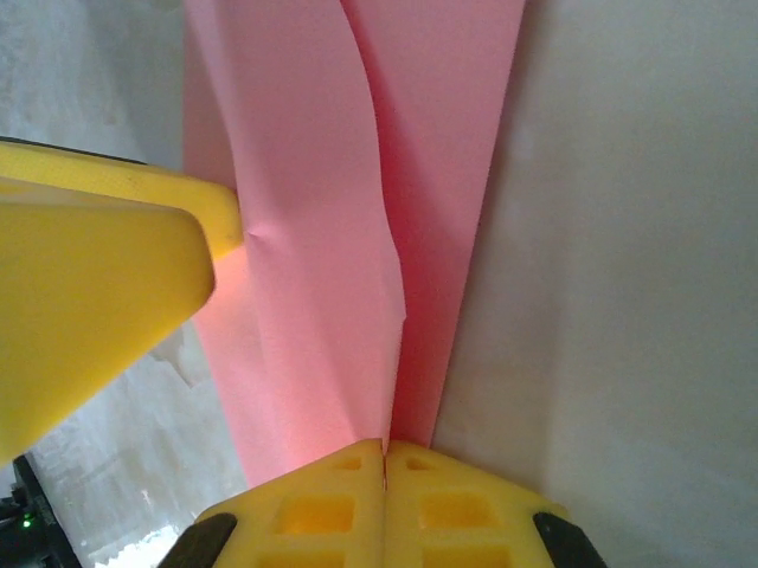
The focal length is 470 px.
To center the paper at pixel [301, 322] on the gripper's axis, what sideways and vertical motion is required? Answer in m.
Left by 0.018 m / up by 0.020 m.

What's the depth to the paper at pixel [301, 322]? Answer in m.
0.105 m.

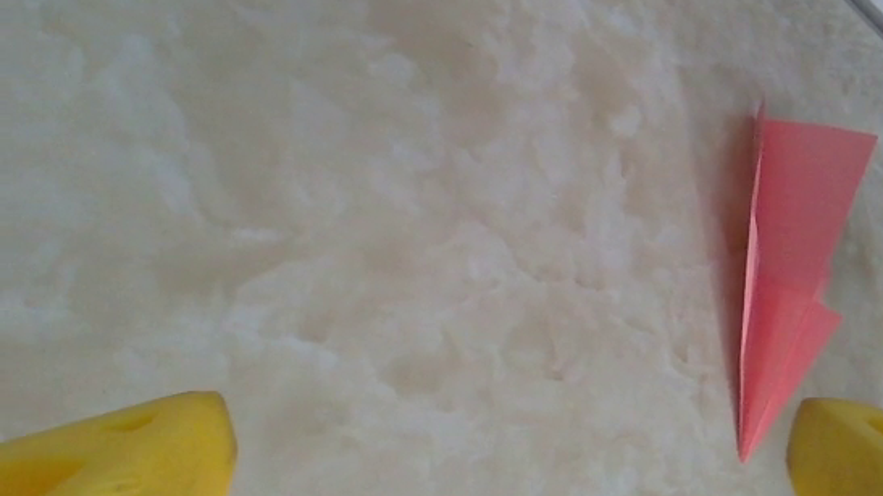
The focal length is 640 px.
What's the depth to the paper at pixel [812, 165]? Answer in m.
0.355 m.

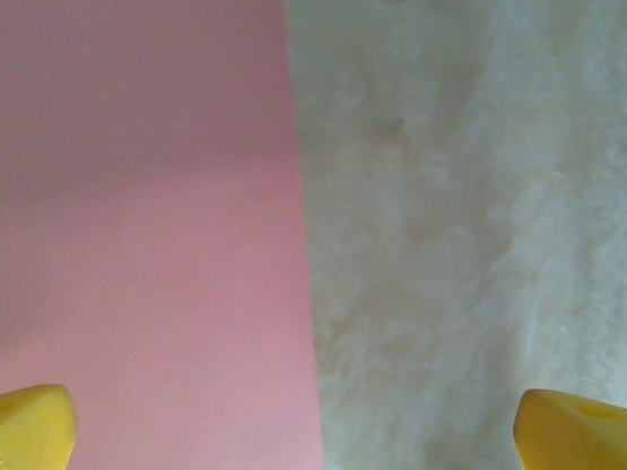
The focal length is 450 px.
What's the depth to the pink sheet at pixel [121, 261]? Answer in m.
0.121 m.

